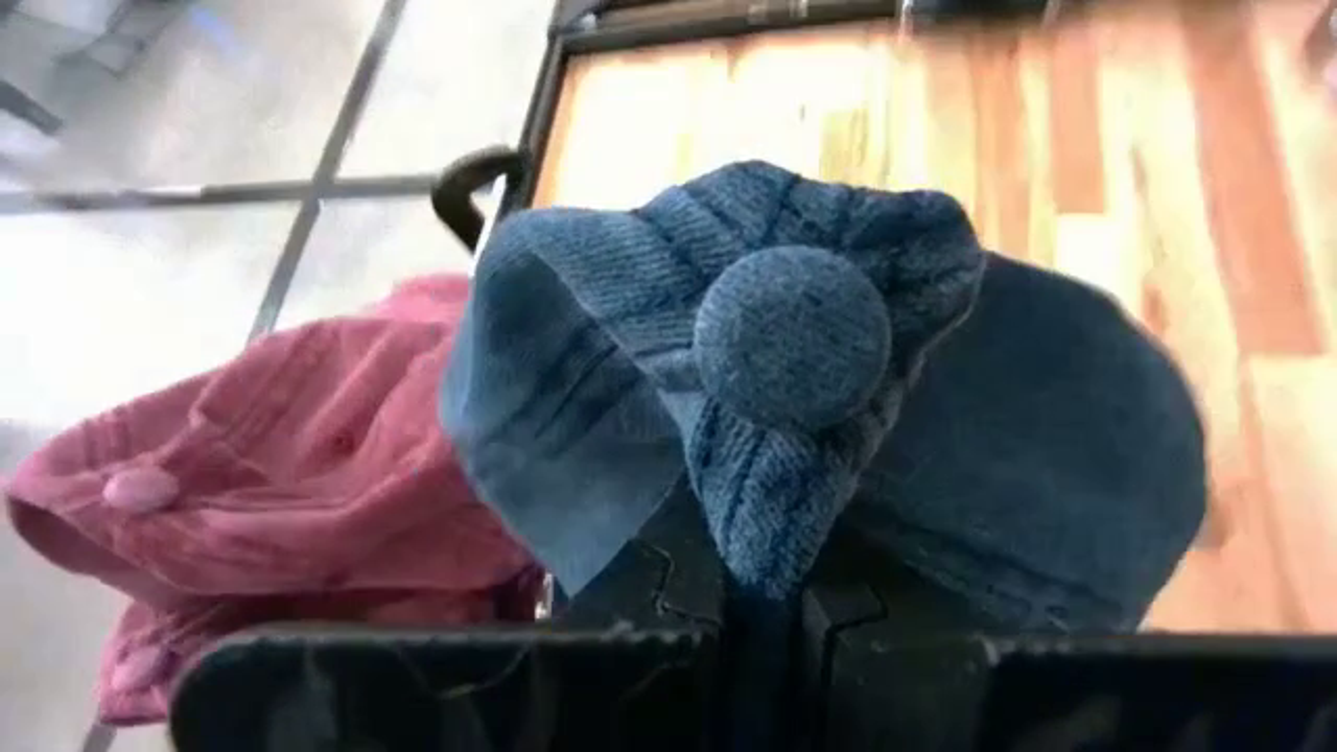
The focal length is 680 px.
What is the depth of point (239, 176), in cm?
211.4
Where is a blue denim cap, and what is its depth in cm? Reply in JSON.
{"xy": [698, 335], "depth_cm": 7.5}
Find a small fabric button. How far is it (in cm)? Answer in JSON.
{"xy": [141, 489], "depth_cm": 20.2}
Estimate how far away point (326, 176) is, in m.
2.002
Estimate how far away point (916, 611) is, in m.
0.061
